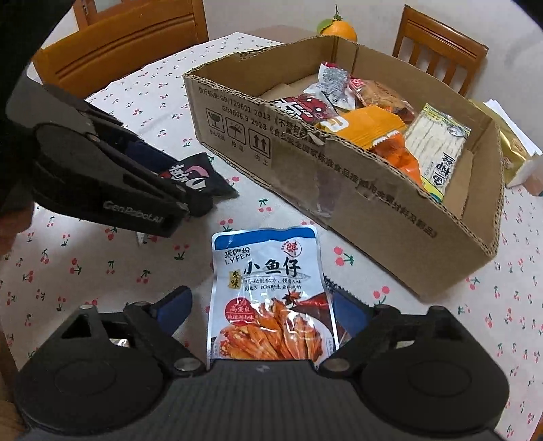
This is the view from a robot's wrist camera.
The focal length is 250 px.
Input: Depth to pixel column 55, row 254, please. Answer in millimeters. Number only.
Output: 174
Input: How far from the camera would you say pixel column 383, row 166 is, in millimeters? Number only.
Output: 113
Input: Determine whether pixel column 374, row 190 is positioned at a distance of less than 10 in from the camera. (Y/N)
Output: Y.
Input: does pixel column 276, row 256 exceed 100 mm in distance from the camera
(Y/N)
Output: Y.
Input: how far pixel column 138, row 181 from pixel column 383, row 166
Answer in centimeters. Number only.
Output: 11.9
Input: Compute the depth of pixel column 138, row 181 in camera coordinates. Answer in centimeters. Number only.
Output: 10.6
